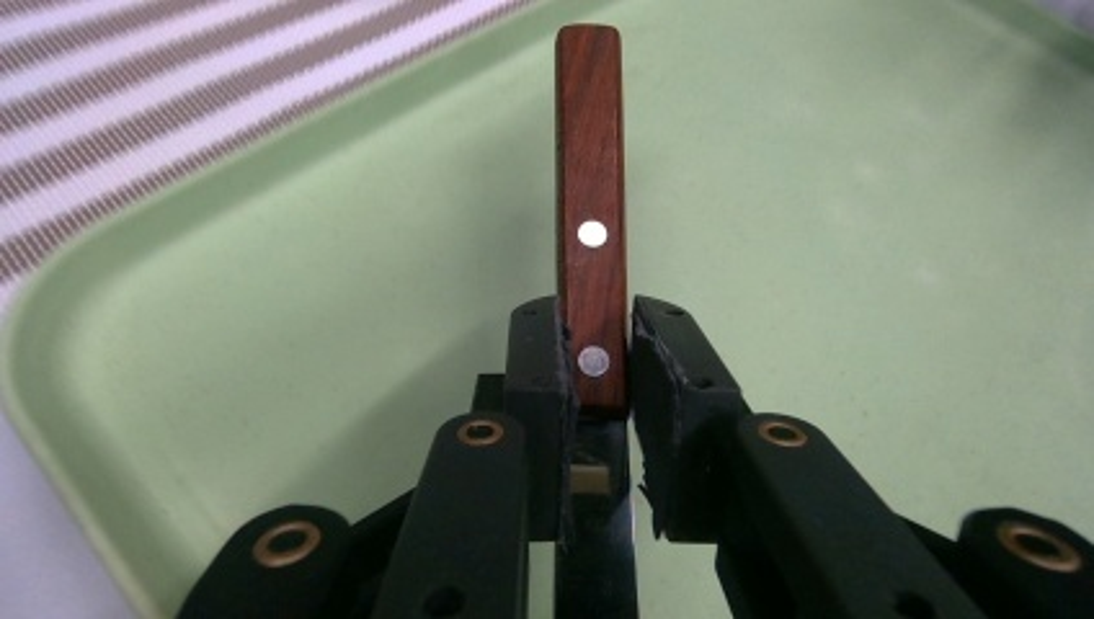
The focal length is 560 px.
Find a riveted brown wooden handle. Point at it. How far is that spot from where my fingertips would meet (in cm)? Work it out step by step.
Where the fingertips would meet: pixel (594, 346), depth ≈ 11.4 cm
Riveted brown wooden handle: pixel (586, 52), depth ≈ 11.3 cm
Forward = object depth − fingertip depth = 11.3 − 11.4 = -0.1 cm
Right of the fingertips ≈ -0.2 cm
Down from the fingertips ≈ -5.9 cm
Straight-line distance = √(forward² + right² + down²) = √((-0.1)² + (-0.2)² + (-5.9)²) = 5.9 cm
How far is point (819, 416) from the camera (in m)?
0.150
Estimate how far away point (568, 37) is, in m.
0.114
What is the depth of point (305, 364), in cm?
13.5
